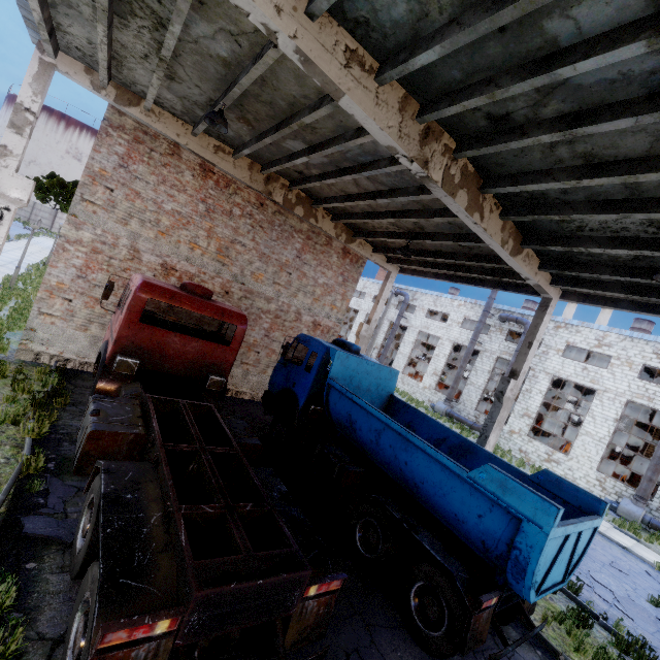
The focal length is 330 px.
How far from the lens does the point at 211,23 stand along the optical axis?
5332 millimetres

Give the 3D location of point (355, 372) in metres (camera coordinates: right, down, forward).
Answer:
(0.74, 1.26, 9.69)

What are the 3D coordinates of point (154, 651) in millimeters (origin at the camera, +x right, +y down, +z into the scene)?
(-1614, 2949, 3029)

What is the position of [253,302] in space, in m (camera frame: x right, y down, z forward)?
(-3.03, -1.08, 13.00)

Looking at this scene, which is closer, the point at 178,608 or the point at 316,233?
the point at 178,608

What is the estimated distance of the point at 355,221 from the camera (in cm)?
1188

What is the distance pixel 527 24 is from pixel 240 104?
6.08 m

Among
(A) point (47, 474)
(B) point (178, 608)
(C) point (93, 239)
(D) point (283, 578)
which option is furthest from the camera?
(C) point (93, 239)

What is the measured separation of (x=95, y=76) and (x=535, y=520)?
522 inches

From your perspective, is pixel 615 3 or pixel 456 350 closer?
pixel 615 3

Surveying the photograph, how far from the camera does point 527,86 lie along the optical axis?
13.6 ft

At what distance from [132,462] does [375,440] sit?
4812mm

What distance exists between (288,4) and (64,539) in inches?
309

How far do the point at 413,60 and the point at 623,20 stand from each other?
2.16 m

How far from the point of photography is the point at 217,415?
7.09 m

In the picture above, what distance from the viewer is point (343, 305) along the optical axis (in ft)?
50.8

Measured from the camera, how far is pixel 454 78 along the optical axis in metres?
4.80

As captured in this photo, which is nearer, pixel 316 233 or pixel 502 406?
pixel 502 406

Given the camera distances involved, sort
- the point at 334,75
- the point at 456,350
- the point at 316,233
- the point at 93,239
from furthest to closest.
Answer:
1. the point at 456,350
2. the point at 316,233
3. the point at 93,239
4. the point at 334,75

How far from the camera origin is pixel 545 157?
5664mm

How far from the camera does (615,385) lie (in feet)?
73.4

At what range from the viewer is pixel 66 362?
10.2 m

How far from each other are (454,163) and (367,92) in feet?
7.50
